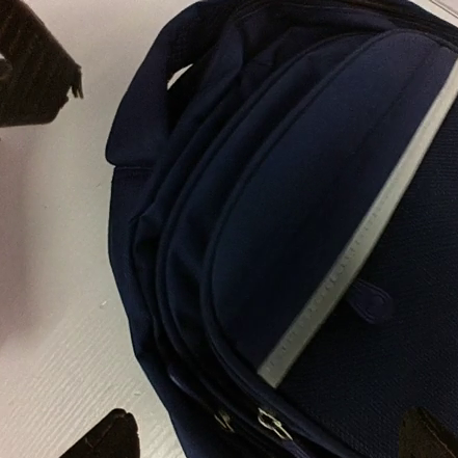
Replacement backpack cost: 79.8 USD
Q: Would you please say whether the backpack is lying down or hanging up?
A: The backpack is lying down.
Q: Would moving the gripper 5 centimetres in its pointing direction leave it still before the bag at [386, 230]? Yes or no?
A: Yes
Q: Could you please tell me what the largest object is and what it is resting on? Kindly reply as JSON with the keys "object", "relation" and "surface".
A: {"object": "navy blue backpack", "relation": "on", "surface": "white surface"}
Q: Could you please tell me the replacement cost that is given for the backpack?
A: 79.8 USD
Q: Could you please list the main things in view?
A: Navy backpack, pale surface, dark gripper parts
